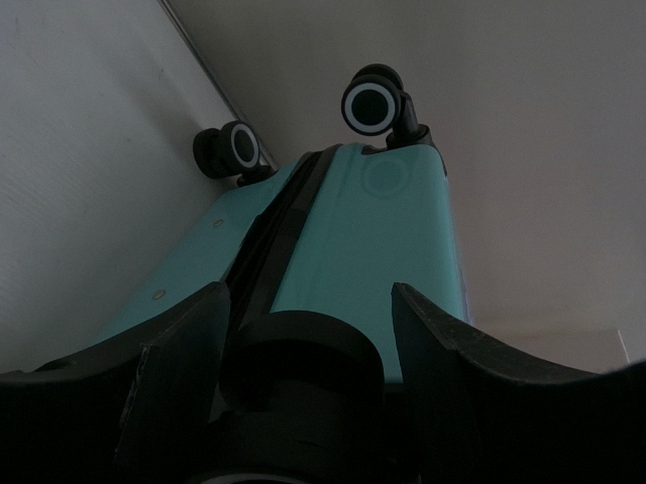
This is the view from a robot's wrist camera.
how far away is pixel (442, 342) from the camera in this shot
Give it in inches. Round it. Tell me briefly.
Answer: The depth is 3 inches.
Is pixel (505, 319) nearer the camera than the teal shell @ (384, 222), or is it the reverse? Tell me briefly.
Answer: The nearer one is the teal shell @ (384, 222).
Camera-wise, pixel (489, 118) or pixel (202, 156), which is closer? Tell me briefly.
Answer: Pixel (202, 156).
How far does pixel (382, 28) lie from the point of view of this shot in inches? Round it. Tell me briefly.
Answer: About 17 inches from the camera.
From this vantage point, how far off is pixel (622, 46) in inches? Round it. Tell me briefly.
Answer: Looks like 17 inches.
